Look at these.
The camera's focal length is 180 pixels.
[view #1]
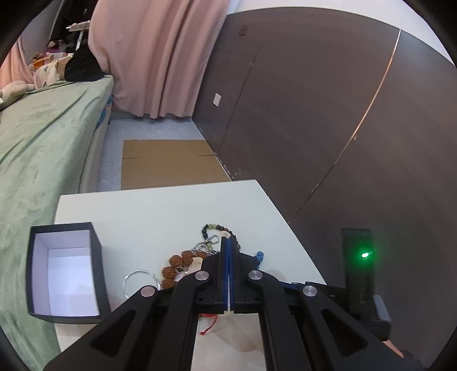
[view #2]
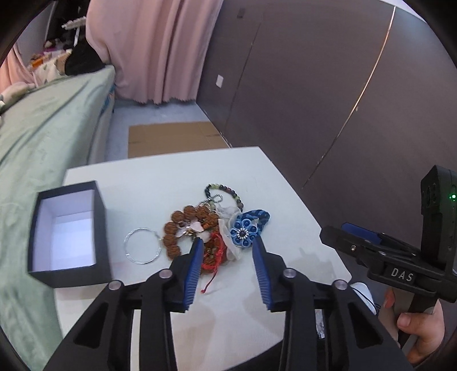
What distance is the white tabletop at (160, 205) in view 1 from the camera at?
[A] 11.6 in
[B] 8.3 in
[A] 11.6 in

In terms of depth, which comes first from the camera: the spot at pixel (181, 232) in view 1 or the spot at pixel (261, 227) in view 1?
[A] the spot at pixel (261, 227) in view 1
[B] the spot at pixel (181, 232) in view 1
[B] the spot at pixel (181, 232) in view 1

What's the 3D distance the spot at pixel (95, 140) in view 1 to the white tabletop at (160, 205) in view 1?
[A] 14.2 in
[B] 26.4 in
[B] 26.4 in

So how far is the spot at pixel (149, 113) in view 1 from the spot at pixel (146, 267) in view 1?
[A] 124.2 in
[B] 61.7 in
[B] 61.7 in

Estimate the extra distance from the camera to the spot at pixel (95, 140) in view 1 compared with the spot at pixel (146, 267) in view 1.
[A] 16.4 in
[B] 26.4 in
[A] 16.4 in

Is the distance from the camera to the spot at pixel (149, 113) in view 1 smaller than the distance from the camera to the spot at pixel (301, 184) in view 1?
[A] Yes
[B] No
[B] No

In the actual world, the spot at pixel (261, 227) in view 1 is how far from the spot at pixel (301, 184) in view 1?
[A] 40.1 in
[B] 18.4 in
[B] 18.4 in

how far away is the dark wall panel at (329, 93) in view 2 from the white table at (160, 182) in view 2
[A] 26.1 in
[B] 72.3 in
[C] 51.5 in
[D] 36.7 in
[A] 26.1 in

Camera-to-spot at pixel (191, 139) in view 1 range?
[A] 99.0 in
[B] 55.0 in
[B] 55.0 in

